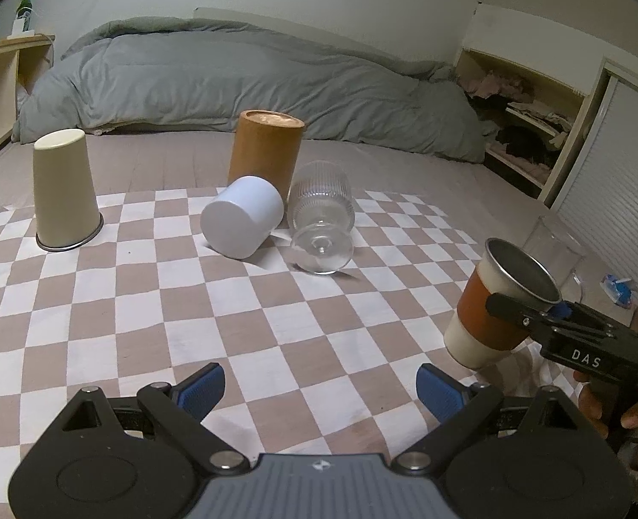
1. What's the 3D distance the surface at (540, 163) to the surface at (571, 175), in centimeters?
25.4 cm
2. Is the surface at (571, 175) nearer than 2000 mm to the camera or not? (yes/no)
Yes
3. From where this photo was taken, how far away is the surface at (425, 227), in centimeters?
46.6 cm
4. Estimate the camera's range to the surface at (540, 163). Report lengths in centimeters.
129.5 cm
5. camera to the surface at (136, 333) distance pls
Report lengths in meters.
0.200 m
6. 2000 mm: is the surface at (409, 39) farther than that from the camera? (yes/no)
No
